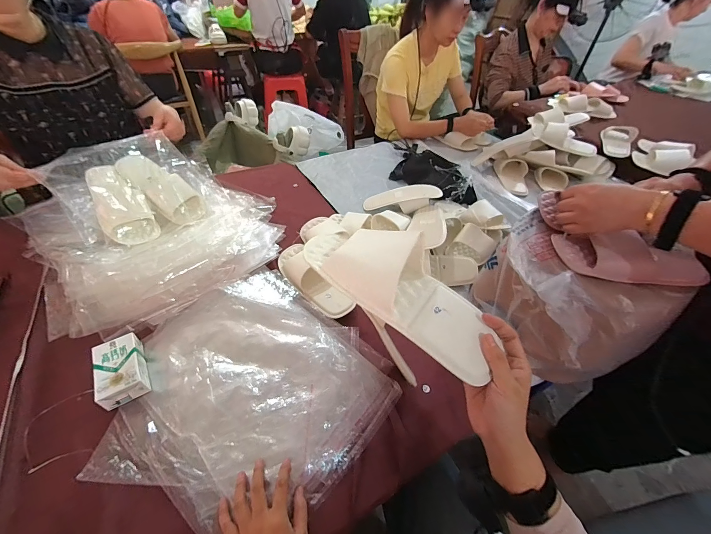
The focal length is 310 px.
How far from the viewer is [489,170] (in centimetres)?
106.8

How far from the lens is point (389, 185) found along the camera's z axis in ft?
3.291

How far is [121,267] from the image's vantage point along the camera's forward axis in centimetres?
59.9

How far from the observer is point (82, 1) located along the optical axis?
1836mm

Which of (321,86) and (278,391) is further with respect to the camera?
(321,86)

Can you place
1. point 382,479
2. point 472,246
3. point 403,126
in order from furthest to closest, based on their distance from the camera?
point 403,126, point 472,246, point 382,479

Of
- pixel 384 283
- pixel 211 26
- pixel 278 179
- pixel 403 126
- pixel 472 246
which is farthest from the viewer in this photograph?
pixel 211 26

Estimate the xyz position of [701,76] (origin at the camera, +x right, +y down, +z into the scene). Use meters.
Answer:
(1.583, -0.871, 1.428)

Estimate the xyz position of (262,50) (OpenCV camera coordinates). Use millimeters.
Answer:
(-592, -1375, 1980)

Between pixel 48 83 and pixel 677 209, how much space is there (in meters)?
1.300

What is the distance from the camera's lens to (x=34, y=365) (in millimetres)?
535

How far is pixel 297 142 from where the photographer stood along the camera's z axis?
118.7cm

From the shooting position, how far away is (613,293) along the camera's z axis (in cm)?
47.6

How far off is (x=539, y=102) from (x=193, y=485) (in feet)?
5.343

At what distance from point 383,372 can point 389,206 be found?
1.655 ft

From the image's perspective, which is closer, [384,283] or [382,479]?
[384,283]

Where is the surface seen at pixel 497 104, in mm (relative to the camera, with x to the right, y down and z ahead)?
(667, -760, 1461)

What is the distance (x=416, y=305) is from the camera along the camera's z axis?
0.356 m

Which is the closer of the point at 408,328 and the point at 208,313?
the point at 408,328

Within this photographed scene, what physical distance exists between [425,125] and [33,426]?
1316 mm

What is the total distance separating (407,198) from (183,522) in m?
0.797

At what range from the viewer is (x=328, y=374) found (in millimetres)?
551

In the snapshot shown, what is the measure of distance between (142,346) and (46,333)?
0.606 feet
